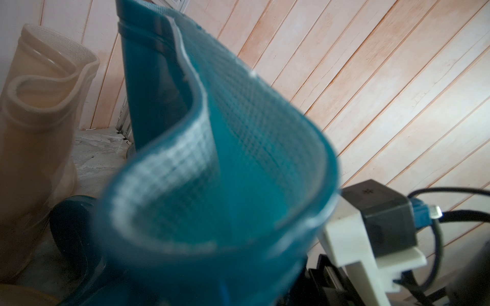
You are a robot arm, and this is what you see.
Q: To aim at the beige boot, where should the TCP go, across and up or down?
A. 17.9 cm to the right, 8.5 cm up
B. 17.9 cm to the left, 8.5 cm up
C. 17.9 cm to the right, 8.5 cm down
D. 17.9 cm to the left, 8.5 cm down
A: B
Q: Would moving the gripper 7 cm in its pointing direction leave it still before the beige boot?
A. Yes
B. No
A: A
